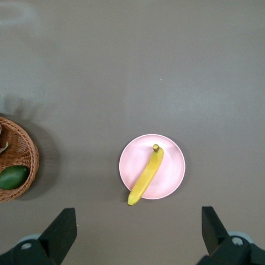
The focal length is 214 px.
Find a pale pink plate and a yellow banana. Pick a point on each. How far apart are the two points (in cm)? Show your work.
Pale pink plate: at (171, 166), depth ≈ 65.6 cm
Yellow banana: at (147, 174), depth ≈ 62.5 cm
Gap across the image ≈ 7.6 cm
Depth gap = 65.6 - 62.5 = 3.1 cm
Total distance = √(gap across the image² + depth gap²) = √(7.6² + 3.1²) = 8.2 cm
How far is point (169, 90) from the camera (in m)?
0.652
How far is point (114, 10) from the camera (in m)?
0.645
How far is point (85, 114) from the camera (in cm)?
65.9
